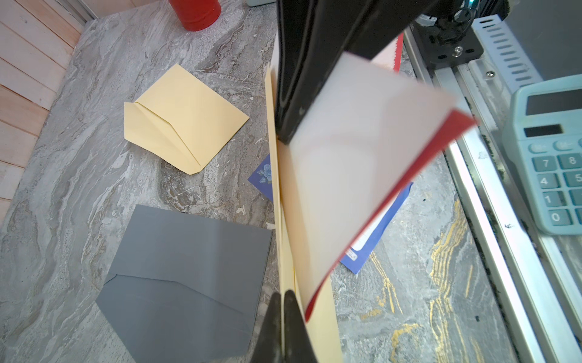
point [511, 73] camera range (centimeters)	26.6
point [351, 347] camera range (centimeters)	20.5
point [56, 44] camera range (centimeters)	47.4
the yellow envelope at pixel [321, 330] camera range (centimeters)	15.2
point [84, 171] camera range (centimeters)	35.0
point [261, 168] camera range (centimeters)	28.4
